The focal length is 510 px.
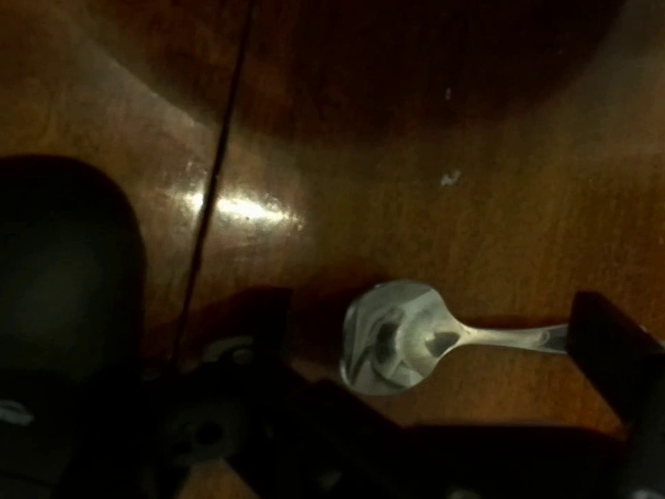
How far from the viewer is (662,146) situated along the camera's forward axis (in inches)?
11.12

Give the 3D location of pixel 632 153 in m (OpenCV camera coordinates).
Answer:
(0.155, -0.050, 0.266)

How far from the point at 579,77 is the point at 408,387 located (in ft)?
0.54

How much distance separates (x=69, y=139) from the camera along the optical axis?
0.13 m

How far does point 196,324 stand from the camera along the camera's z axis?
0.15 meters

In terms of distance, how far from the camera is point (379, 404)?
188 mm

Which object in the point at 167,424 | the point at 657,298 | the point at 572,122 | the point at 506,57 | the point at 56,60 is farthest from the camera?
the point at 657,298

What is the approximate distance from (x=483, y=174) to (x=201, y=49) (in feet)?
0.39

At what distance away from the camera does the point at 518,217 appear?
22.2 centimetres

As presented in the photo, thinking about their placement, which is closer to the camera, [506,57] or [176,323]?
[176,323]

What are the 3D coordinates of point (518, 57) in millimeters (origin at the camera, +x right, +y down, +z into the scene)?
(77, -80, 214)

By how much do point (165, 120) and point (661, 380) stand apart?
0.430 ft

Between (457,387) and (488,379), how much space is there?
18 mm

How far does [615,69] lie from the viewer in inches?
9.94

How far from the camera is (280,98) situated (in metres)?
0.16

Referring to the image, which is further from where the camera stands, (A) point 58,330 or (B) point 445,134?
(B) point 445,134

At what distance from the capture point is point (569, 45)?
23.1cm
